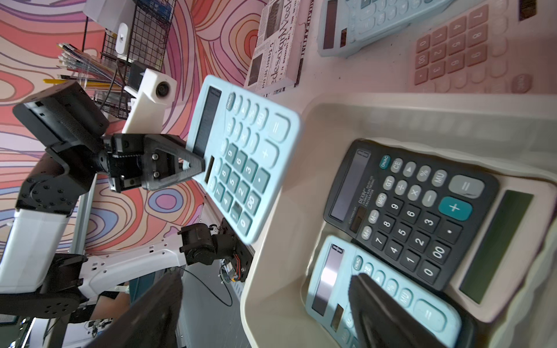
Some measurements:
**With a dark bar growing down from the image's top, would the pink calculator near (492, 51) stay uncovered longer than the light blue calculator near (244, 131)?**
No

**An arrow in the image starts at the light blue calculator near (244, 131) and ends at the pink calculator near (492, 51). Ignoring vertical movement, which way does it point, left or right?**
Right

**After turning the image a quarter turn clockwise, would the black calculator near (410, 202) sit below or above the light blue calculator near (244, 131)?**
Below

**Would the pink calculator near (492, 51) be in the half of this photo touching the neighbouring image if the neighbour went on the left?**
No

